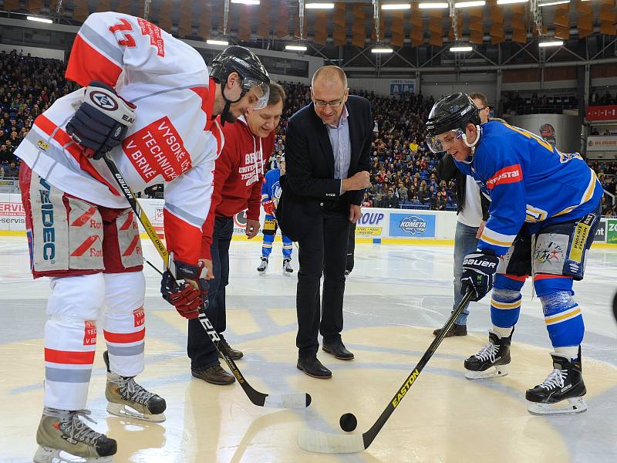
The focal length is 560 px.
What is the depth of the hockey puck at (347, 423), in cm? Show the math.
Opposite edges: (348, 412), (348, 432)
Actual size ≈ 6.9 cm
Size in pixels = 432 − 412 = 20 px
Depth = focal length × actual size / size in pixels = 560 × 6.9 / 20 = 193.2 cm
